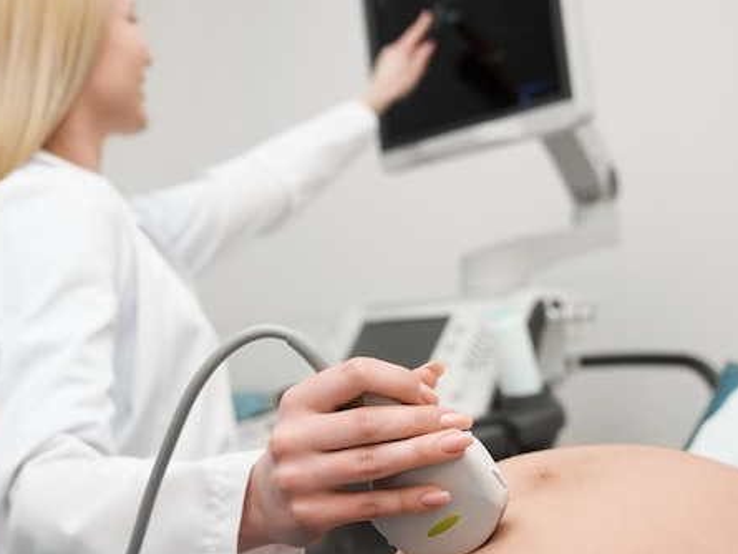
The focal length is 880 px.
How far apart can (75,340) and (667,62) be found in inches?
51.0

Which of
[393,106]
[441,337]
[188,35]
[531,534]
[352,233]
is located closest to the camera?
[531,534]

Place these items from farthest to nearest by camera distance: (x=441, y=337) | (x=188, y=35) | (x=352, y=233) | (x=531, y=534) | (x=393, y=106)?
1. (x=188, y=35)
2. (x=352, y=233)
3. (x=393, y=106)
4. (x=441, y=337)
5. (x=531, y=534)

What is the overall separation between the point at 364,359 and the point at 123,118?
75cm

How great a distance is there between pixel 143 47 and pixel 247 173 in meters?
0.43

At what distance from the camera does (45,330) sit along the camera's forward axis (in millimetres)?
769

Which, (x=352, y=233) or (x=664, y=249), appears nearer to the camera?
(x=664, y=249)

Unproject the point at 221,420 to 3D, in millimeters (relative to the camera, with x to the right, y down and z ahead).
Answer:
(-159, 155, 944)

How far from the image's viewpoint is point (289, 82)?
8.43 ft

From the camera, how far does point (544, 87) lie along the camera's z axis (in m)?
1.38

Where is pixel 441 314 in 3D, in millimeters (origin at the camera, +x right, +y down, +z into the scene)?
(120, 61, 1456)

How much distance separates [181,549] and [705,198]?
1.27 meters

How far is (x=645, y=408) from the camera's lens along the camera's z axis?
1698mm

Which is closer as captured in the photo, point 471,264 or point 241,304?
point 471,264

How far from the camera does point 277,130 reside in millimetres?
2624

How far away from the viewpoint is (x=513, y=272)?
1583 millimetres

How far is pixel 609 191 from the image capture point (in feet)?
4.96

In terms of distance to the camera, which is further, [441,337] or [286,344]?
[441,337]

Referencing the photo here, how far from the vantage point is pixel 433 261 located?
2.14 m

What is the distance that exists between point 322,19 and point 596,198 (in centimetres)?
122

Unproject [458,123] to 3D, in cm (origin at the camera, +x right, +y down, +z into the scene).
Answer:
(16, -27, 153)

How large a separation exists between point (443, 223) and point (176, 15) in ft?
4.70

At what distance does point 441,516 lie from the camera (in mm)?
552
